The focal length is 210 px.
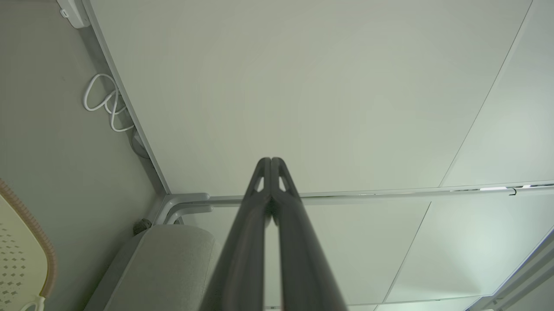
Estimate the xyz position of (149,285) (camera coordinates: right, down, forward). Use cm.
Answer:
(-32.4, 35.0, 52.3)

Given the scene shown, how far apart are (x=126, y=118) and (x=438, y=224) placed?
1.447 metres

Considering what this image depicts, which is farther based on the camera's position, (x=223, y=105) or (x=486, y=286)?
(x=486, y=286)

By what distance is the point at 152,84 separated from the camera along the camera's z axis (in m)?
0.646

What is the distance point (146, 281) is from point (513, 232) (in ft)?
5.550

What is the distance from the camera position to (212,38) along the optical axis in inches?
22.83

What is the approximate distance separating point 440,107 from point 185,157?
3.020ft

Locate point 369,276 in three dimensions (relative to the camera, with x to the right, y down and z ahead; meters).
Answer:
(0.573, 0.804, 1.300)

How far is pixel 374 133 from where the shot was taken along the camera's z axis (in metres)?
0.759

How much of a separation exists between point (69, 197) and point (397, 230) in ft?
4.226

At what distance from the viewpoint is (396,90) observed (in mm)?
672

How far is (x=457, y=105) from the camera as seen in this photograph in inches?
27.51

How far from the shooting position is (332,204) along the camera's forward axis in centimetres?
94.9

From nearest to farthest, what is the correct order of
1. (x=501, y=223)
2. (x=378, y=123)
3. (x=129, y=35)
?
(x=129, y=35) < (x=378, y=123) < (x=501, y=223)

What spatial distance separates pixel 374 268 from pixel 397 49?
1.211 meters

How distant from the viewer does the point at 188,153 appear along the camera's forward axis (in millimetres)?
793

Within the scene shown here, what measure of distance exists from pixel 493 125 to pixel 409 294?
1344 mm

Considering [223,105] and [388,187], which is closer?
[223,105]

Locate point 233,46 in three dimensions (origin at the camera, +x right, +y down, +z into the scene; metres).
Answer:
(-0.123, -0.287, 0.592)

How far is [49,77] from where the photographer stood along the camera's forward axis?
48.5 centimetres

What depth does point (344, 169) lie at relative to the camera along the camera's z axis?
0.854 m

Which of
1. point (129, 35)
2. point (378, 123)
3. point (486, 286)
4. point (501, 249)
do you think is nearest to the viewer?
point (129, 35)

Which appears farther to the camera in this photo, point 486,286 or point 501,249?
point 486,286
